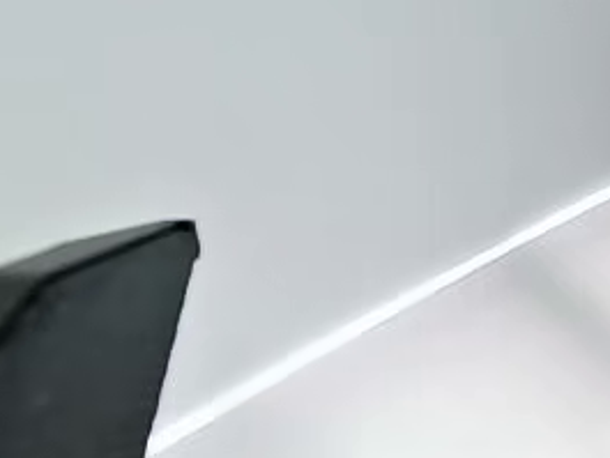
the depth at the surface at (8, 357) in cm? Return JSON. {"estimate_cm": 6.4}
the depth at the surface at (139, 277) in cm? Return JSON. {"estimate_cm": 8.6}
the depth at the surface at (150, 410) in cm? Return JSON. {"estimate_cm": 9.2}
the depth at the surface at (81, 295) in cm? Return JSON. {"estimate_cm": 7.4}
